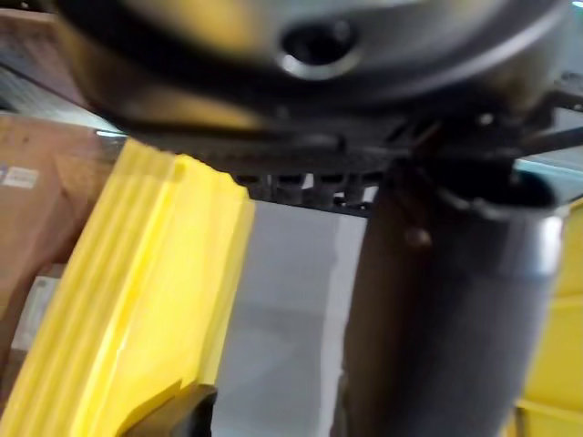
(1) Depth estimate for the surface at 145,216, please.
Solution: About 7.9 in.
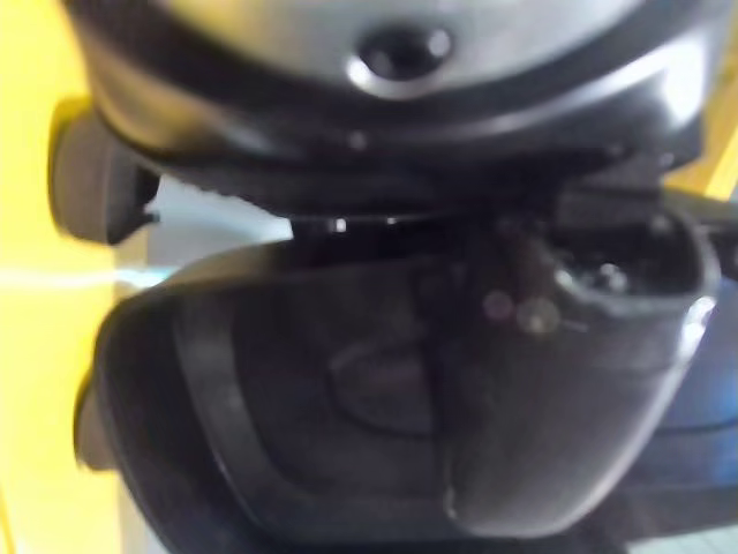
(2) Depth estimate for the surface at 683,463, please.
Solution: About 3.7 in.
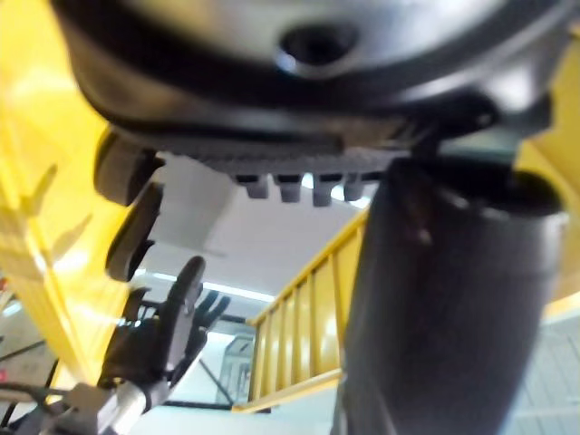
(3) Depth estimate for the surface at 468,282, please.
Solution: About 1.8 in.
